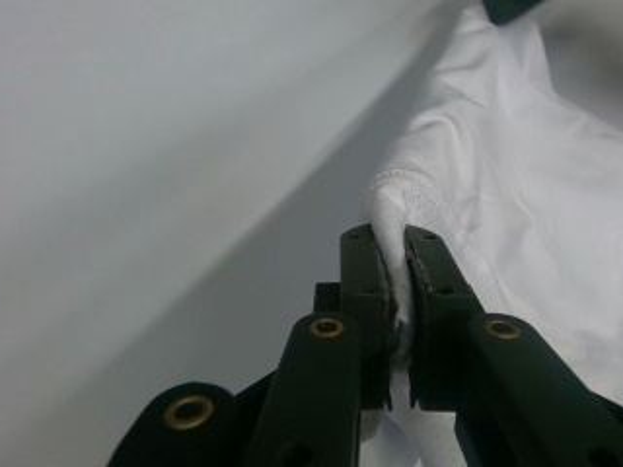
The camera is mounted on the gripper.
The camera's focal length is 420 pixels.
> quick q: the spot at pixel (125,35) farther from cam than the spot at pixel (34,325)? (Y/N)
Y
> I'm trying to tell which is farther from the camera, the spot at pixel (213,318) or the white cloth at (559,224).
Of the spot at pixel (213,318) and the white cloth at (559,224), the more distant from the viewpoint is the white cloth at (559,224).
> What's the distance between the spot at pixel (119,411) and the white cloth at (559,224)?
Measured point to point, the spot at pixel (119,411) and the white cloth at (559,224) are 20.0 centimetres apart.
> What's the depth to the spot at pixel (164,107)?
The spot at pixel (164,107) appears at a camera distance of 18.8 centimetres.
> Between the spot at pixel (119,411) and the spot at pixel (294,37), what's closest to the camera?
Between the spot at pixel (119,411) and the spot at pixel (294,37), the one that comes first in depth is the spot at pixel (119,411).
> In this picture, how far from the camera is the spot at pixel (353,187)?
The camera depth at the spot at pixel (353,187) is 18.6 centimetres.
